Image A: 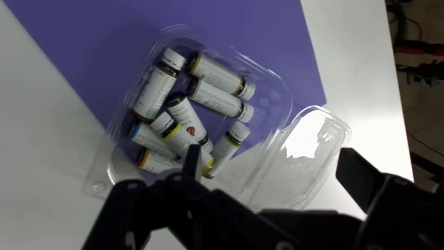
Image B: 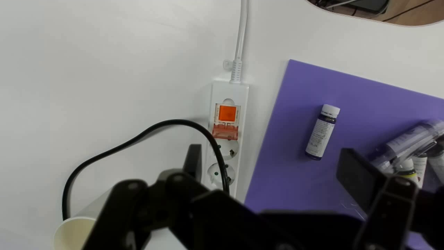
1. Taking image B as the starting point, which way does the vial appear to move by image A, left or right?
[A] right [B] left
[B]
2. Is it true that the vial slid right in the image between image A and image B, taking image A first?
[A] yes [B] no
[A]
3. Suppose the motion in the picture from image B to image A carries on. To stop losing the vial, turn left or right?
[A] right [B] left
[B]
